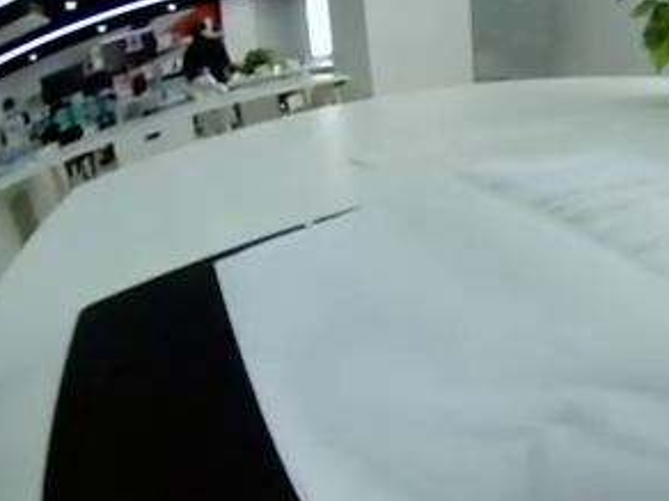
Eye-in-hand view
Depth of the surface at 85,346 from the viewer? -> The depth is 0.271 m.
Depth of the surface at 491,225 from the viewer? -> The depth is 0.279 m.
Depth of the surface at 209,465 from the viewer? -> The depth is 0.161 m.
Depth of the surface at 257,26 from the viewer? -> The depth is 6.561 m.
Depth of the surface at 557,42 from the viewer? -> The depth is 2.884 m.
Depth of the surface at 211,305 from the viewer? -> The depth is 0.276 m.
